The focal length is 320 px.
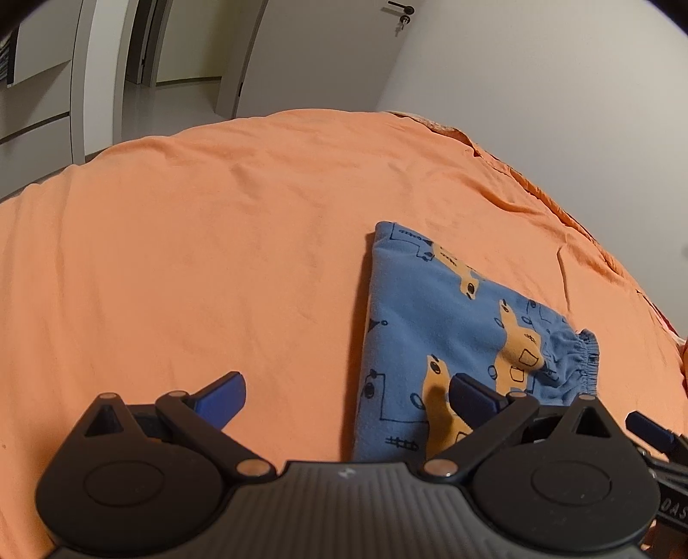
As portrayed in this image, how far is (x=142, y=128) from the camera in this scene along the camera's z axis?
1.556 metres

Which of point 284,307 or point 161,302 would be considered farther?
point 284,307

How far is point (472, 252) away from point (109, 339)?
1.113ft

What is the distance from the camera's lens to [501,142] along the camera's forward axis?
152.0 cm

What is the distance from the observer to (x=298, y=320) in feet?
0.640

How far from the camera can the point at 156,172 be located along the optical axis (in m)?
0.234

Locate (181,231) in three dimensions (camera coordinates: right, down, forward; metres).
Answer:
(-0.121, -0.049, 0.205)

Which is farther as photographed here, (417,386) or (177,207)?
(177,207)

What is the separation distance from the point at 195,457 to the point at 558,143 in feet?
6.422

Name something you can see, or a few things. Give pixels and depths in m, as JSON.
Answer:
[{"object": "orange bedsheet", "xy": [194, 241], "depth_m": 0.203}]

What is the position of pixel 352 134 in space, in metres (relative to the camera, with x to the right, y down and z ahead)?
(0.004, -0.256, 0.450)

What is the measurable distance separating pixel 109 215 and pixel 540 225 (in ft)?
2.060

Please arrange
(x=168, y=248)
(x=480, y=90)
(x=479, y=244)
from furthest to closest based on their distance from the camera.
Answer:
(x=480, y=90), (x=479, y=244), (x=168, y=248)

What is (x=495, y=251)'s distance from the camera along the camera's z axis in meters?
0.363

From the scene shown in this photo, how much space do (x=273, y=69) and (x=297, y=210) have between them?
77.29 inches

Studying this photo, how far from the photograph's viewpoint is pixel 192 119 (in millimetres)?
1807

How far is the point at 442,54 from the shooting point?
4.540 ft

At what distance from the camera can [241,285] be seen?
0.196 m
